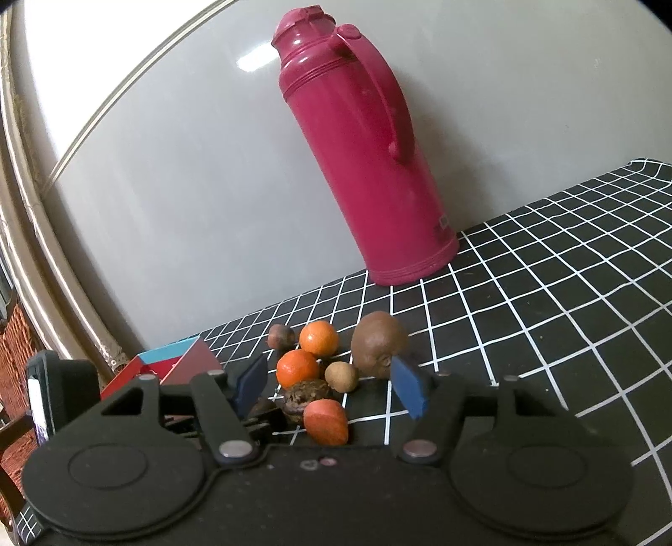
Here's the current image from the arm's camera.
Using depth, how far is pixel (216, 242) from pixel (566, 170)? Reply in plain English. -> Pixel (216, 242) and pixel (566, 170) sit about 0.621m from each other.
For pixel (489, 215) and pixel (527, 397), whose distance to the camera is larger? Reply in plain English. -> Of pixel (489, 215) and pixel (527, 397), the one sitting further away is pixel (489, 215).
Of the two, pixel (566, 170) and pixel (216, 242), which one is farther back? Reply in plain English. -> Between pixel (566, 170) and pixel (216, 242), the more distant from the lens is pixel (216, 242).
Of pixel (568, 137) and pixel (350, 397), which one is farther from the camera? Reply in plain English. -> Comparing how far pixel (350, 397) and pixel (568, 137) are from the camera, the farther is pixel (568, 137).
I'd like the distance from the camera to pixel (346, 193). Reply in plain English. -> The depth of pixel (346, 193) is 0.359m.
